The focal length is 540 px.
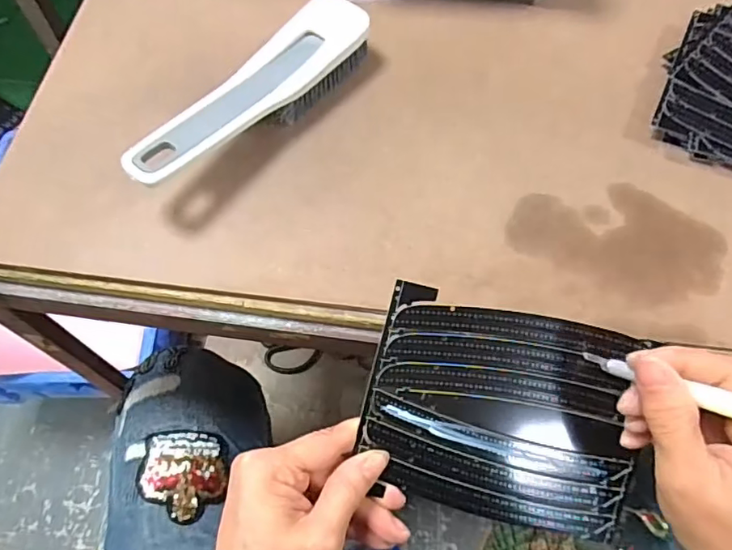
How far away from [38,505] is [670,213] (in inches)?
43.90

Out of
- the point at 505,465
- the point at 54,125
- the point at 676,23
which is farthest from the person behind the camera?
the point at 676,23

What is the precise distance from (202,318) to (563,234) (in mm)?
225

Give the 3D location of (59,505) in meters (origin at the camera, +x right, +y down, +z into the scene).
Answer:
(-0.568, 0.425, 0.972)

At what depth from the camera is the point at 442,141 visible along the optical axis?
1.193 ft

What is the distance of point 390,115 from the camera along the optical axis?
370 mm

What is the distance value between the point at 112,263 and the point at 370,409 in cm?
17.8

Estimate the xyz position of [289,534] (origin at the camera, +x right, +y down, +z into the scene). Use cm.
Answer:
(-3.6, 12.1, 25.3)

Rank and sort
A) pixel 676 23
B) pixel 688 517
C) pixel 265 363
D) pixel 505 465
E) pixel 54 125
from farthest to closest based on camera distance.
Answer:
pixel 265 363, pixel 676 23, pixel 54 125, pixel 505 465, pixel 688 517

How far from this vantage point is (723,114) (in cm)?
37.1

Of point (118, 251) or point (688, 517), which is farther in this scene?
point (118, 251)

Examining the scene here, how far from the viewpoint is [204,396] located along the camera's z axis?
19.66 inches

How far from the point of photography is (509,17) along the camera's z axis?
1.369 ft

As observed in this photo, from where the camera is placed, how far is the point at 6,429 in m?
1.06

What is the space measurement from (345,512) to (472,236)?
0.563ft

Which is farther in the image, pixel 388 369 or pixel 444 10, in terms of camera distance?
pixel 444 10

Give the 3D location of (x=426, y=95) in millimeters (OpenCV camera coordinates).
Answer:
(41, -124, 379)

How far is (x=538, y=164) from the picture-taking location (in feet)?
1.18

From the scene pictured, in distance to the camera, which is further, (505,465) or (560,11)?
(560,11)

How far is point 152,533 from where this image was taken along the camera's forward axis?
43.4 cm

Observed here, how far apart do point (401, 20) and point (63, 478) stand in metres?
1.01

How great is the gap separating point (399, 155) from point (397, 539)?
22.9 cm

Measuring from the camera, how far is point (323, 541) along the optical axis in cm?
25.6
